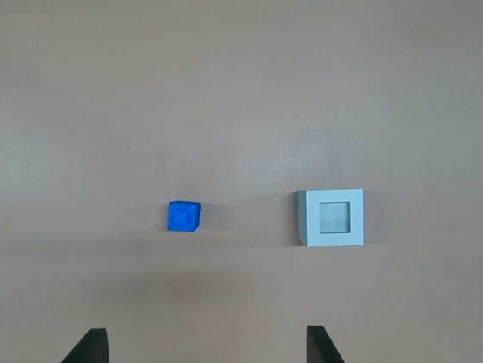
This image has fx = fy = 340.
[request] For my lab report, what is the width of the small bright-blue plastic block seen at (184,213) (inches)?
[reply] 2.1 inches
